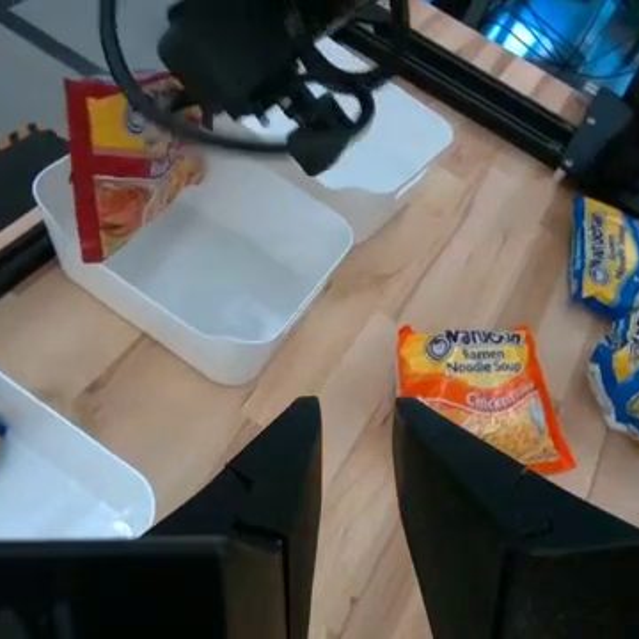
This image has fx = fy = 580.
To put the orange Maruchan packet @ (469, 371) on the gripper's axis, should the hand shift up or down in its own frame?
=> Down.
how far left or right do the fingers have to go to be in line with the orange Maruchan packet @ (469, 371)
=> Right 11.3 centimeters.
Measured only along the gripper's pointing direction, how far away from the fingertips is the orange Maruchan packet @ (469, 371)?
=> About 29.6 centimeters.
